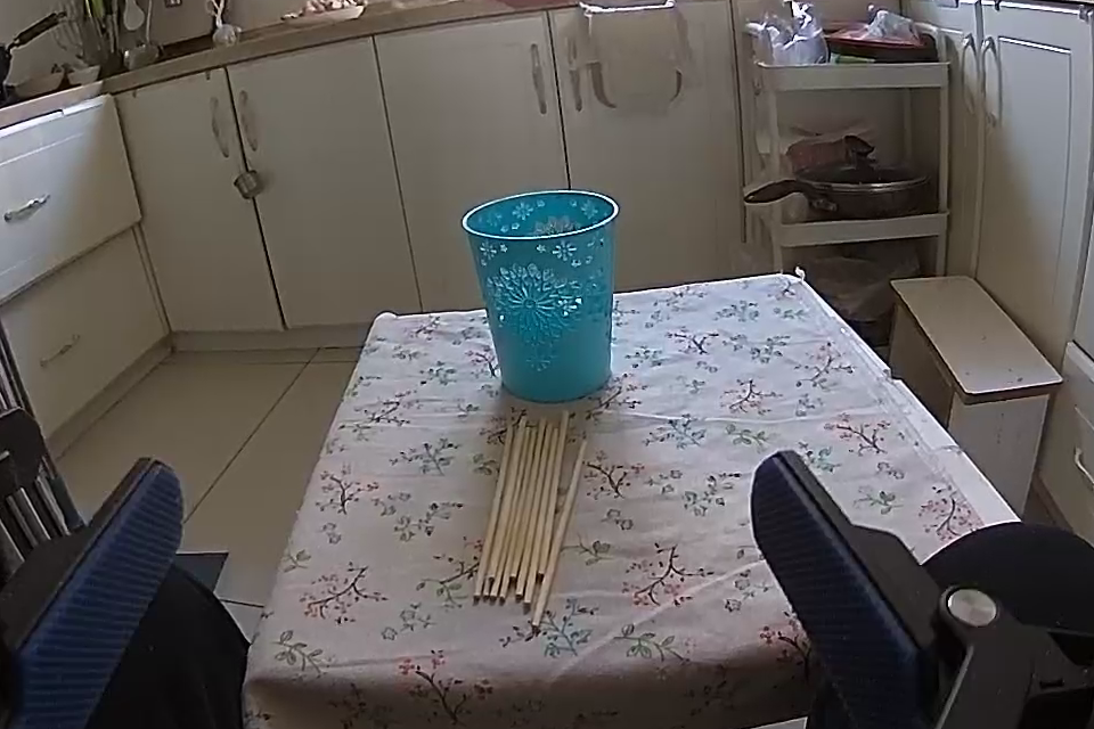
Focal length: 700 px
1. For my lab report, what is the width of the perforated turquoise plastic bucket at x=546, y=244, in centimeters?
It measures about 11.0 cm.
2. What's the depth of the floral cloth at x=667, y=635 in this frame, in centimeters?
It's about 34.4 cm away.
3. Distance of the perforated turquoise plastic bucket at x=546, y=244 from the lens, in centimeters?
Estimated at 54.7 cm.
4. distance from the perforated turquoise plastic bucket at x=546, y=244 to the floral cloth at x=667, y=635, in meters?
Around 0.307 m, point to point.
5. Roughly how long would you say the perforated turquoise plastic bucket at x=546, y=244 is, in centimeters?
It comes to about 19.7 cm.
